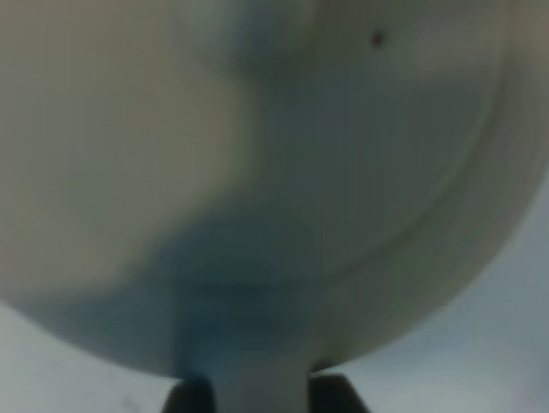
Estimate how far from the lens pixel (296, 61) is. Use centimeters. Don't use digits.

fifteen centimetres

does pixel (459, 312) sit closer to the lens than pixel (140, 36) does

no

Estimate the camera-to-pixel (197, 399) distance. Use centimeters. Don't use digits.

eleven centimetres

